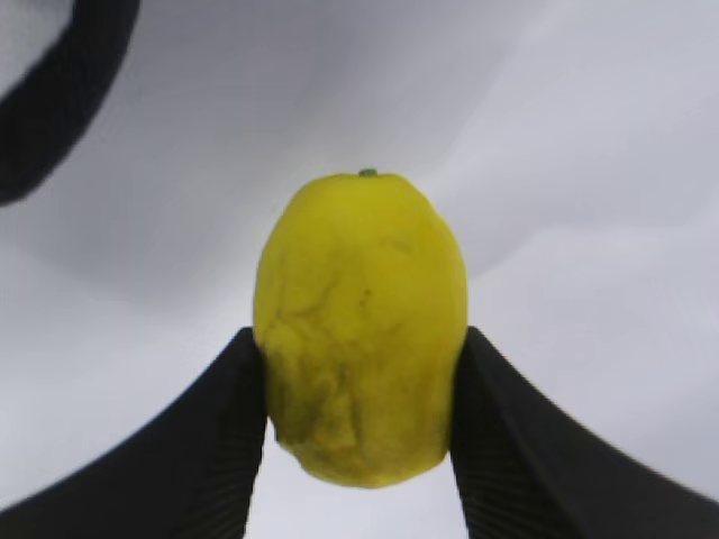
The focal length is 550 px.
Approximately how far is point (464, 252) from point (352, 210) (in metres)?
0.10

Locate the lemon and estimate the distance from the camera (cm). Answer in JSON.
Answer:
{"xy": [360, 330], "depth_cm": 10.5}

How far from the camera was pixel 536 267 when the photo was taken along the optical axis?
0.21 m

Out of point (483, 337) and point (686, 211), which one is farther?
point (686, 211)

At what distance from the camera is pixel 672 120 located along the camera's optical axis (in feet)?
0.67

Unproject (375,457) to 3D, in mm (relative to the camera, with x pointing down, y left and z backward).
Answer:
(40, -3, -107)

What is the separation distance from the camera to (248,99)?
17.6 cm

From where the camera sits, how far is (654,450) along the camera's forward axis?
0.810 ft

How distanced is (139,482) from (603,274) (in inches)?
7.74

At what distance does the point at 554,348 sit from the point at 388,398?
14.1 cm

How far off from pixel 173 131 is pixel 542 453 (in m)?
0.15

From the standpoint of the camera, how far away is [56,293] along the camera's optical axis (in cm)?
18.9

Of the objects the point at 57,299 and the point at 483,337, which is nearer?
the point at 483,337

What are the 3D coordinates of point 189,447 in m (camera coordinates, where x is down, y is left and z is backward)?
(0.027, 0.023, -0.074)

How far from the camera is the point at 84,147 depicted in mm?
173

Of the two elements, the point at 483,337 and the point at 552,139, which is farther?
the point at 552,139

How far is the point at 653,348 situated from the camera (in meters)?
0.23

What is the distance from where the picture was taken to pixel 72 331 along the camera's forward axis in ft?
0.63
